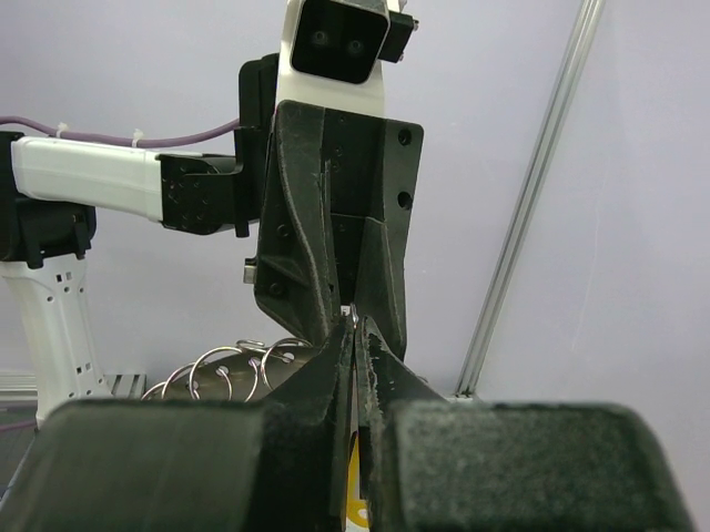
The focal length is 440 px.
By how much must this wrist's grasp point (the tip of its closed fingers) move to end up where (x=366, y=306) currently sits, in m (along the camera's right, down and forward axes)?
(0.004, -0.002, 0.051)

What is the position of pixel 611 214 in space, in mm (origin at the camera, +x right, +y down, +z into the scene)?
(442, -99, 754)

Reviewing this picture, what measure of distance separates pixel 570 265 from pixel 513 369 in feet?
0.87

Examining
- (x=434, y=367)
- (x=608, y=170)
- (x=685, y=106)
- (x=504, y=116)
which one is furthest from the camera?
(x=434, y=367)

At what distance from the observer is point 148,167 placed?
0.33 metres

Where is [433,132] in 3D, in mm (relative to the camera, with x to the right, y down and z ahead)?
(143, -267, 833)

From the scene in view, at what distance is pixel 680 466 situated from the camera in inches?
24.07

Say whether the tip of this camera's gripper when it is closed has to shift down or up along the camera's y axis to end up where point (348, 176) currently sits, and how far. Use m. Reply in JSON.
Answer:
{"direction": "up", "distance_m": 0.066}

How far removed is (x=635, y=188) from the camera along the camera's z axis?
71.5 cm

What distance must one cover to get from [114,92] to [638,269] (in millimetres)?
874

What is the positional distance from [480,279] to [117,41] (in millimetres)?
813

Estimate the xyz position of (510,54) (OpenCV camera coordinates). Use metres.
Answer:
(0.290, -0.414, 0.823)

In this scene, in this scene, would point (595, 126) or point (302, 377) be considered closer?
point (302, 377)

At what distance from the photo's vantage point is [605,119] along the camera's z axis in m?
0.78

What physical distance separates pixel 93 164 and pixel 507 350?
2.856ft

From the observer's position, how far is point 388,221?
0.653 feet

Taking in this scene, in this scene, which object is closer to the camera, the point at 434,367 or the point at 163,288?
the point at 163,288

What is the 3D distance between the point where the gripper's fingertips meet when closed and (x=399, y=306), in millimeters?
32

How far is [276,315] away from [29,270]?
35.5cm

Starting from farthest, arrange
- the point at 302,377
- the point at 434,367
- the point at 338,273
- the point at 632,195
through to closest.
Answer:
the point at 434,367, the point at 632,195, the point at 338,273, the point at 302,377

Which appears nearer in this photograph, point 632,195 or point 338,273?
point 338,273

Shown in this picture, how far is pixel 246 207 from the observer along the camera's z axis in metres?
0.31

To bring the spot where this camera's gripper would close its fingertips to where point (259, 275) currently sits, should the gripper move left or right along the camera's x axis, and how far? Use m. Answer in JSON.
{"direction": "left", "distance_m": 0.048}

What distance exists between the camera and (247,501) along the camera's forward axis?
1.17 inches

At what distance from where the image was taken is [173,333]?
0.82 m

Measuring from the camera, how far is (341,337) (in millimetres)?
120

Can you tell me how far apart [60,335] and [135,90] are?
0.41 metres
